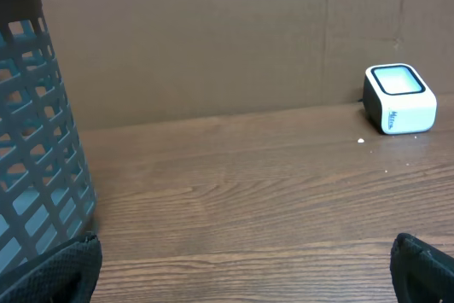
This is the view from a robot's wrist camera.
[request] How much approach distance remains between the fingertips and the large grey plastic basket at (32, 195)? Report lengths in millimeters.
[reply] That'd be 124 mm.
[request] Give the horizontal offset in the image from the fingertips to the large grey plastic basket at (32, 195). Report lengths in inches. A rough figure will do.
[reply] Close to 7 in left.
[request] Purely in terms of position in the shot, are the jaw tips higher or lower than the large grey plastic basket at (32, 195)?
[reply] The jaw tips are lower in the shot.
